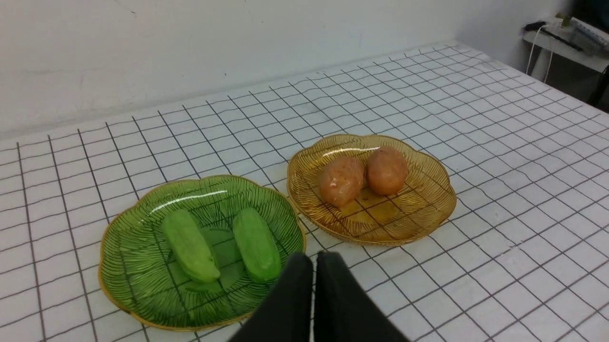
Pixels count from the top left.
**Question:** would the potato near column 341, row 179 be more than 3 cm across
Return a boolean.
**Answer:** True

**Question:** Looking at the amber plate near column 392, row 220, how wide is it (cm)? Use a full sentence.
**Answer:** The real-world width of the amber plate near column 392, row 220 is close to 24.6 cm.

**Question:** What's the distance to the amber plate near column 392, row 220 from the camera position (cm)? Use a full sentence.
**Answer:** In this image, the depth of the amber plate near column 392, row 220 is roughly 63.2 cm.

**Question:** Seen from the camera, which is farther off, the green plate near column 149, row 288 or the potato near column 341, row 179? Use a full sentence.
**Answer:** Measured from the camera, the farther of the green plate near column 149, row 288 and the potato near column 341, row 179 is the potato.

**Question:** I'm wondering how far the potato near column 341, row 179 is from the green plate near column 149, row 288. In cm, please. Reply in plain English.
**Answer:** Straight-line distance, the green plate near column 149, row 288 to the potato near column 341, row 179: 28.7 cm.

